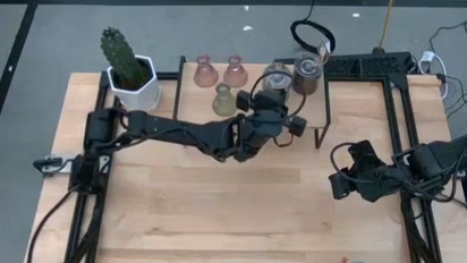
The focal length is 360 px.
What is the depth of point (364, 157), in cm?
79.0
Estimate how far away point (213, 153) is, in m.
0.79
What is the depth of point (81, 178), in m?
0.89
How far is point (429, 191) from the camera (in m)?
0.90
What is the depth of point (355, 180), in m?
0.81
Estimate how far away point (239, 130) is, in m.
0.78
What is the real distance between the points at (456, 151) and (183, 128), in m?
0.54
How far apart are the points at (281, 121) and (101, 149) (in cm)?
40.4
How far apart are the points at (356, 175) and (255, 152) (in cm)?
23.2
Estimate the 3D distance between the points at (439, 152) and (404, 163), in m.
0.07
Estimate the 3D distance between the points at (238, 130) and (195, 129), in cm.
9.3
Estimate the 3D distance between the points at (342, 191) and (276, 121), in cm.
20.6
